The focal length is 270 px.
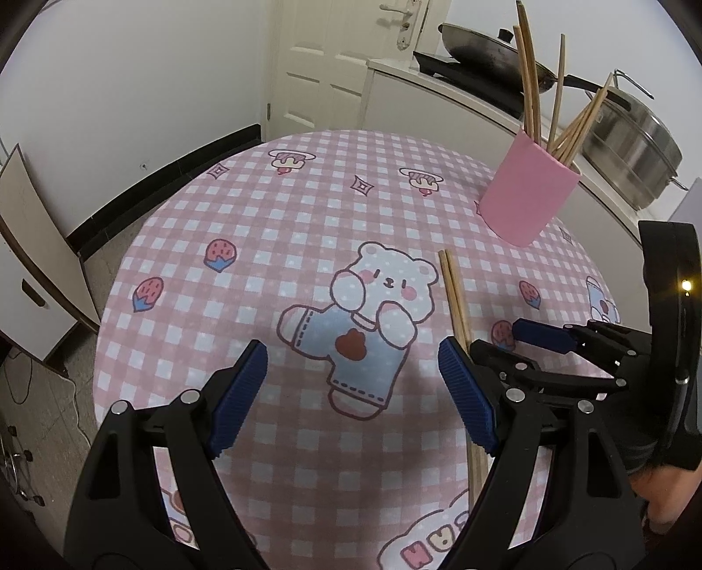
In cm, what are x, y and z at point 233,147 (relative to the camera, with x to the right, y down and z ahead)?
(-74.2, -76.3, 144.9)

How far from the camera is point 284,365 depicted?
0.497 ft

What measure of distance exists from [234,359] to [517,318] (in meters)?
0.221

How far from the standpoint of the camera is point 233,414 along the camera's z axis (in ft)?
0.248

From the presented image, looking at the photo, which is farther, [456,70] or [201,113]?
[201,113]

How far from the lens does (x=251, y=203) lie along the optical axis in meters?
0.227

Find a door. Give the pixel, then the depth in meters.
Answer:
(334, 57), 0.945 meters

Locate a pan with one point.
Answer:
(487,48)

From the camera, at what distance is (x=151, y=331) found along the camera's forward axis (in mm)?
143

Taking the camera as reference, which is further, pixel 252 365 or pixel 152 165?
pixel 152 165

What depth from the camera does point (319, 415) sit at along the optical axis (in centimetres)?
13.8

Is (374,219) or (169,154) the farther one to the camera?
(169,154)

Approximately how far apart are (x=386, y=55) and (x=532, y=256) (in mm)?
1011

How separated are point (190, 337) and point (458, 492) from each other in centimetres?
19.6

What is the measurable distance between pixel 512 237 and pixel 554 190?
0.074 m

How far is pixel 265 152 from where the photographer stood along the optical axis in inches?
11.01

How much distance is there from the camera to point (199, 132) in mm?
1194

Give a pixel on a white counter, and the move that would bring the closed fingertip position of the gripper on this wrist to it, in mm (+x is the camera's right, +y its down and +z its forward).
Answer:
(439, 88), offset (167, -386, 289)

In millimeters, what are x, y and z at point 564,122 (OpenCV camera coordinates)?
(707, -495, 600)

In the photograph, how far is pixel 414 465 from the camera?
0.412ft

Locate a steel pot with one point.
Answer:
(632, 140)
